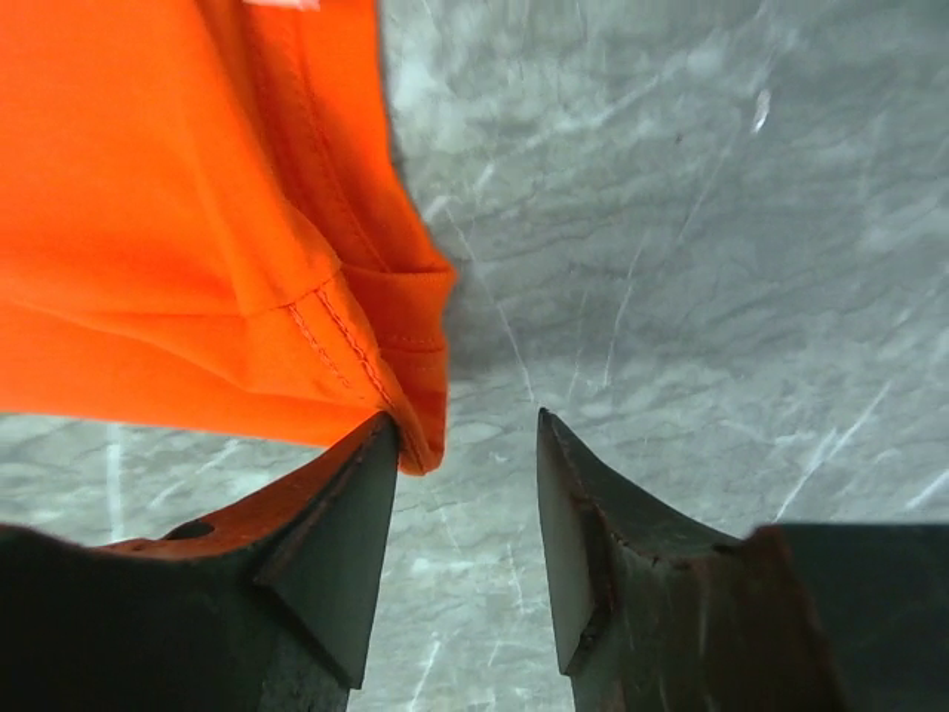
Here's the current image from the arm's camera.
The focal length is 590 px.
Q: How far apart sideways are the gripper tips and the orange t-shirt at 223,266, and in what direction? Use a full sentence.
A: For the fingers to line up with the orange t-shirt at 223,266, the hand should shift 6.6cm left.
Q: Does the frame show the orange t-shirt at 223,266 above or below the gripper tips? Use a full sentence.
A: The orange t-shirt at 223,266 appears above the gripper tips in the frame.
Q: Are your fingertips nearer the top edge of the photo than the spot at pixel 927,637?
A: Yes.
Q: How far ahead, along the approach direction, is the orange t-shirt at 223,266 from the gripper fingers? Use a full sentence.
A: The along-axis distance from the fingertips to the orange t-shirt at 223,266 works out to 3.6cm.
